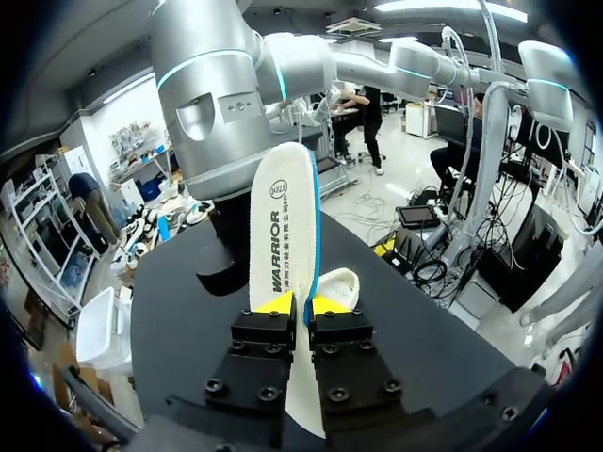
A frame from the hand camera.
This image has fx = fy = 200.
<question>Could you estimate how far the spot at (369, 249) is from the camera?</question>
<answer>It's about 45.7 centimeters away.</answer>
<question>Tell me how far it is between the spot at (369, 249) and the spot at (400, 259).</question>
<answer>Looks like 85.7 centimeters.</answer>
<question>Which of the spot at (400, 259) and the spot at (171, 247) is at the front, depth-wise?</question>
<answer>The spot at (171, 247) sits closer.</answer>
<question>Determine the distance from the spot at (210, 86) to the spot at (374, 163).</question>
<answer>They're about 240.9 centimeters apart.</answer>
<question>Report the point-to-point distance between the spot at (435, 132) and the spot at (171, 247).</question>
<answer>My estimate is 472.0 centimeters.</answer>
<question>How much distance separates the camera from the spot at (210, 86)?</question>
<answer>Estimated at 11.4 centimeters.</answer>
